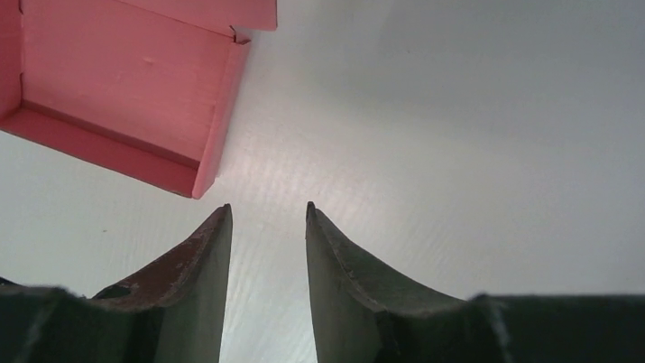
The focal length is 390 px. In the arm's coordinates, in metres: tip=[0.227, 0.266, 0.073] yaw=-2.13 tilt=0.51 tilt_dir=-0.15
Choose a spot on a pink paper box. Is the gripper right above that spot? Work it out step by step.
Pink paper box: at (113, 49)
Where the gripper would land: (294, 152)
Gap right in the picture ≈ -0.097 m
Gap up in the picture ≈ 0.050 m
Picture right, in the arm's axes = (cos(yaw), sin(yaw)) = (cos(-2.13), sin(-2.13)) = (-0.531, -0.848)
Picture up, in the arm's axes = (-sin(yaw), cos(yaw)) = (0.848, -0.531)
Move = gap right × picture right + gap up × picture up = -0.097 × (-0.531, -0.848) + 0.050 × (0.848, -0.531) = (0.094, 0.056) m
New position = tip + move = (0.227, 0.266) + (0.094, 0.056) = (0.321, 0.322) m
Length of the move = √(0.094² + 0.056²) = 0.109 m
Lined up (within 0.02 m)? 0.109 ≥ 0.02, so no
